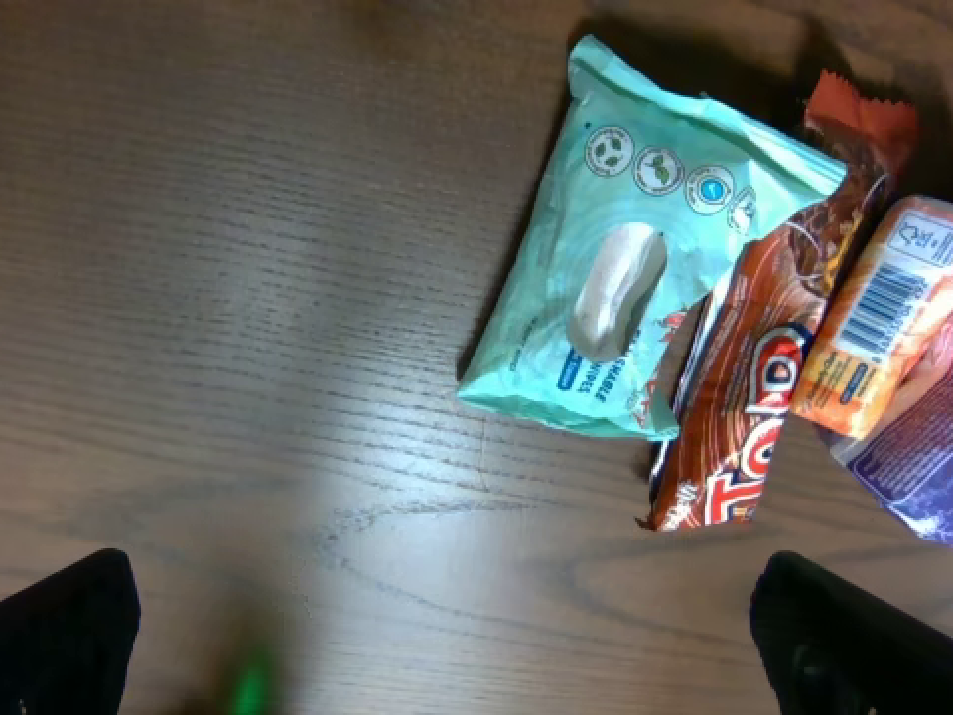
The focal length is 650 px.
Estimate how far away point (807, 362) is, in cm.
21.0
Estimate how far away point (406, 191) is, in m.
0.214
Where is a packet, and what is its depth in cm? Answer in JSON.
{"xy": [674, 179], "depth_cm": 17.8}
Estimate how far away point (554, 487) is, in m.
0.277
